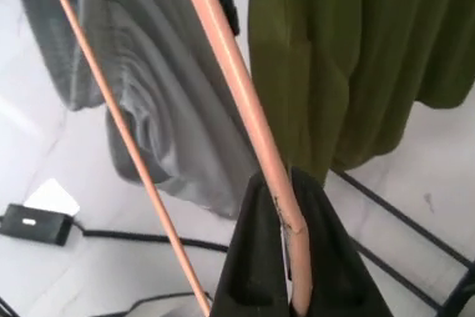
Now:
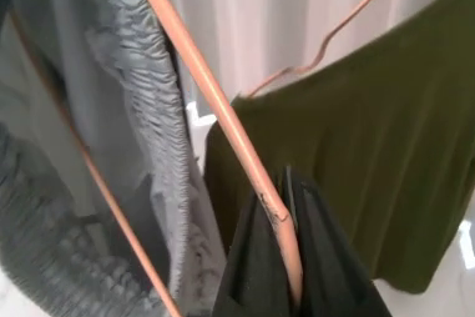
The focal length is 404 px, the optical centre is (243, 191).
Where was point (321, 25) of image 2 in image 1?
out of view
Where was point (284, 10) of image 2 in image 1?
out of view
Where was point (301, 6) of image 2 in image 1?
out of view
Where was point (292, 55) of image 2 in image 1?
out of view
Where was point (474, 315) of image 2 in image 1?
out of view
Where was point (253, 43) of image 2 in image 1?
out of view
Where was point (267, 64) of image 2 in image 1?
out of view
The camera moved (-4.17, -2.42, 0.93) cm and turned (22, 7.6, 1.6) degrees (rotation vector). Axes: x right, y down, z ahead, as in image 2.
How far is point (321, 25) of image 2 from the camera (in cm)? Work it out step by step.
Same point in image 1: out of view, so can't triangulate
Depth ~ 124.3 cm
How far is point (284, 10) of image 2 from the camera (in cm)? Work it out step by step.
Same point in image 1: out of view, so can't triangulate
Depth ~ 123.6 cm
